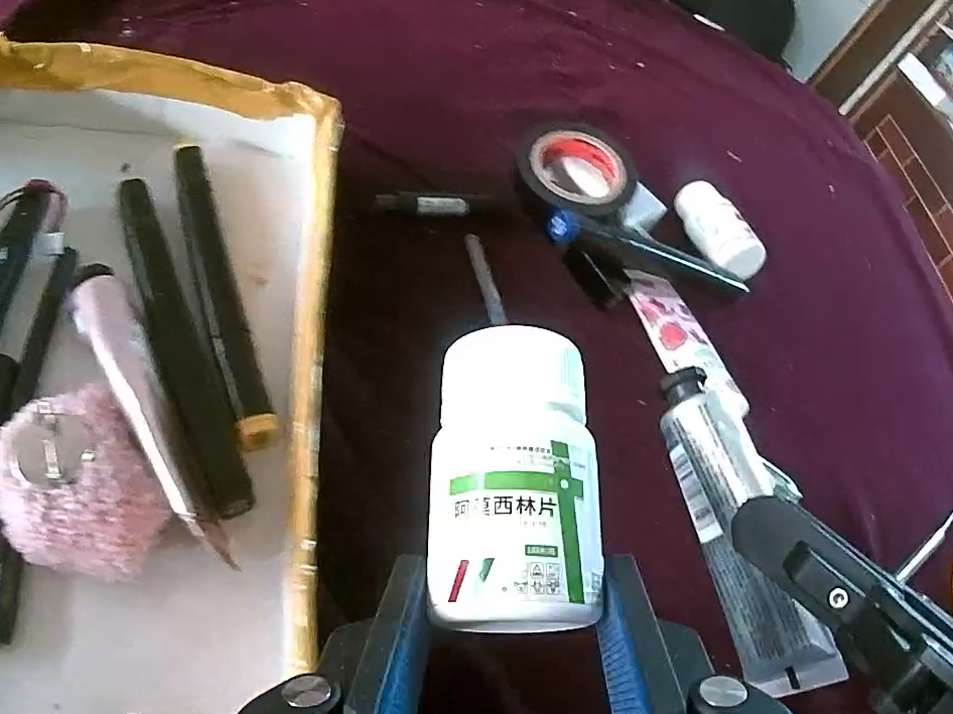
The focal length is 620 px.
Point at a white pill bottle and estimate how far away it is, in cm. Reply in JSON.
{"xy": [513, 527], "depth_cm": 10.3}
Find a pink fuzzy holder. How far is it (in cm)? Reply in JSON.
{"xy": [82, 504], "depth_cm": 12.6}
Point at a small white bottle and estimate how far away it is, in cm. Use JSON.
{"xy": [714, 222], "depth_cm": 33.6}
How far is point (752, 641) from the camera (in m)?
0.16
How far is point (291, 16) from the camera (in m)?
0.32
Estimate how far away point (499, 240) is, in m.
0.28
